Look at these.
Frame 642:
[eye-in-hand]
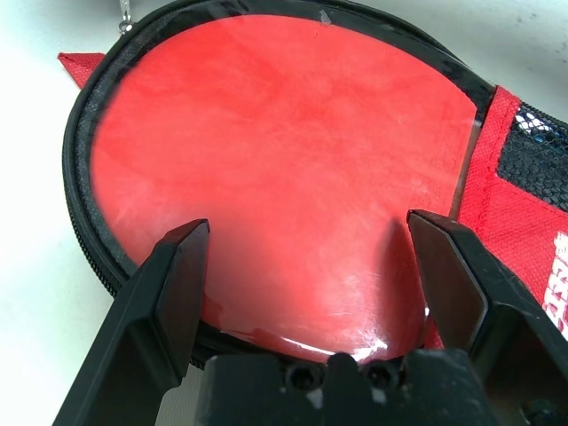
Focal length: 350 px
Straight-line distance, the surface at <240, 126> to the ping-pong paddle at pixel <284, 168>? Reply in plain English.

The distance is about 0.026 m.

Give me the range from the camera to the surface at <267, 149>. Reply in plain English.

It's roughly 0.139 m from the lens.

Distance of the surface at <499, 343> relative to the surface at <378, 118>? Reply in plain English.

About 0.105 m apart.

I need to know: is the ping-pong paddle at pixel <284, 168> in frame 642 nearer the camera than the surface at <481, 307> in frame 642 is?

nope

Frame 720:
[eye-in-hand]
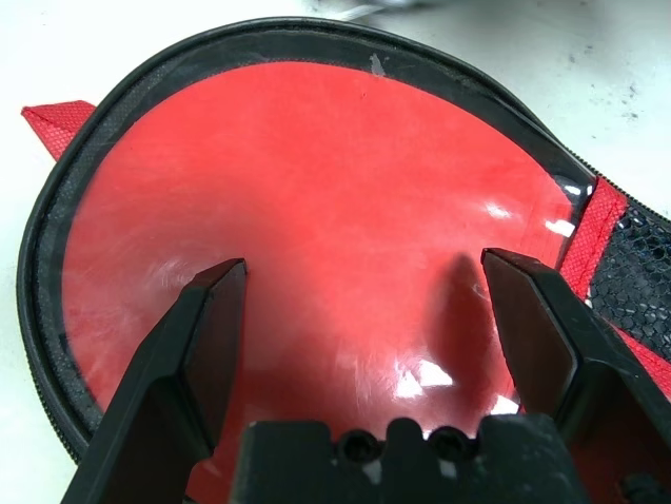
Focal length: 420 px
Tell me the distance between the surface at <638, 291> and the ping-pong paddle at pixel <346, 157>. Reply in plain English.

Close to 0.107 m.

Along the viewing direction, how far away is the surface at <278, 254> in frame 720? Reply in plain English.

The surface at <278, 254> in frame 720 sits about 0.125 m away.

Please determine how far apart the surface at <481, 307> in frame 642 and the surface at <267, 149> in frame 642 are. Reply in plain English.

It comes to 0.093 m.

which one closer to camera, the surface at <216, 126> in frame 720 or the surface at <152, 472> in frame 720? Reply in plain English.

Pretty sure it's the surface at <152, 472> in frame 720.

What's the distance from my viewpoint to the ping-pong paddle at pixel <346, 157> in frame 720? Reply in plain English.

0.139 m from the camera.

